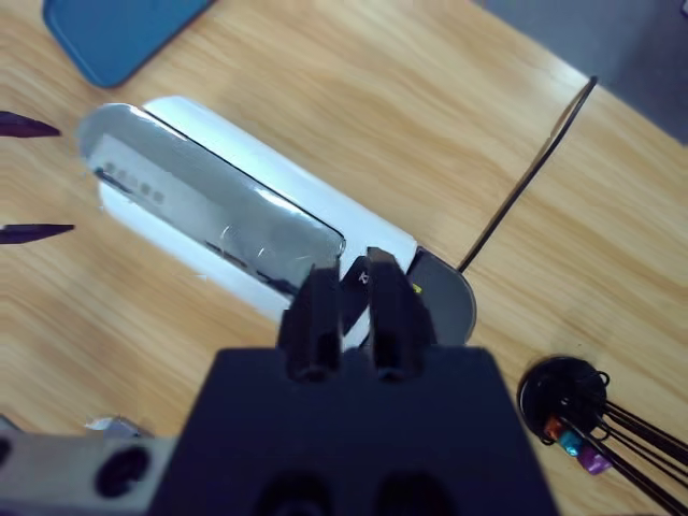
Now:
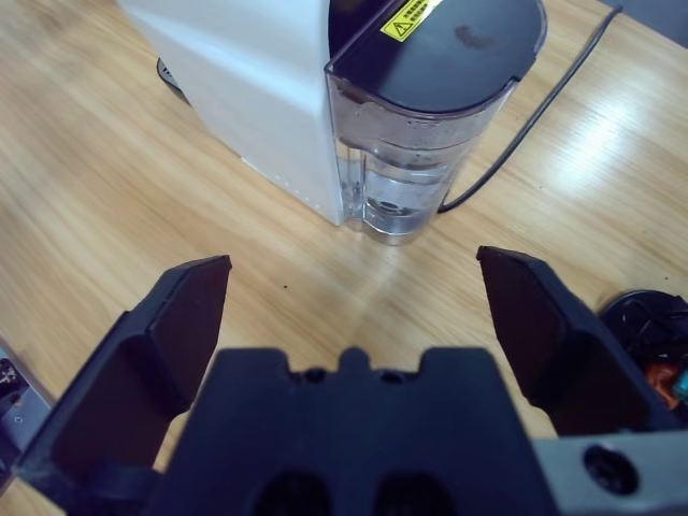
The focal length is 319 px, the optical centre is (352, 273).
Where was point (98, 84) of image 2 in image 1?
hidden
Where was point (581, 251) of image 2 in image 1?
[520, 328]
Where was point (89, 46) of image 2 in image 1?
hidden
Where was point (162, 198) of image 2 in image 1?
[212, 306]
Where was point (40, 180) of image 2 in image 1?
[107, 296]
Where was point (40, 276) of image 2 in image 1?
[137, 372]
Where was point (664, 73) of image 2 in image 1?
[621, 156]
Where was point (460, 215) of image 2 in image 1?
hidden
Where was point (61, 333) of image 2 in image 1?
[167, 410]
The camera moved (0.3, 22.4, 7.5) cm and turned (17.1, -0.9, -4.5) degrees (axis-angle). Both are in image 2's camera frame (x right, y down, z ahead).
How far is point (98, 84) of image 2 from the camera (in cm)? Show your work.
In image 1: hidden, so can't triangulate
Depth by eye ≈ 35.6 cm
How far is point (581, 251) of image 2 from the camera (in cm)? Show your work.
In image 1: (520, 328)
Lens distortion: small
Without the rotation = (520, 328) rotated by (-17.1, 0.9, 4.5) degrees = (536, 451)
Disparity in y = 451 - 251 = 200 px
Pixels from centre = 451 - 273 = 178 px
Depth = (focal length * move down - pixels from centre * move ahead) / disparity = (319 * 22.4 - 178 * 7.5) / 200 = (7145.6 - 1335) / 200 = 5810.6 / 200 = 29.1 cm
